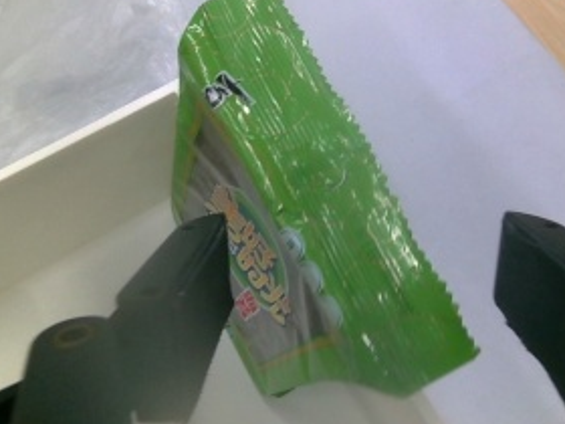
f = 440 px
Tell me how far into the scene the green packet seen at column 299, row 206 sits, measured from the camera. Roughly 0.113 meters.
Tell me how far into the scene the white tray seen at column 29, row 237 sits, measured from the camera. Roughly 0.212 meters.
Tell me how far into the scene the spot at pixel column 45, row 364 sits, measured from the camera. Roughly 0.064 meters.
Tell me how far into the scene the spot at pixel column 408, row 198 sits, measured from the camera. Roughly 0.243 meters.
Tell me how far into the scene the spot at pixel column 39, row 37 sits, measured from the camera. Roughly 0.291 meters.
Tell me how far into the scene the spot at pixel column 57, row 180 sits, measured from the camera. Roughly 0.191 meters.
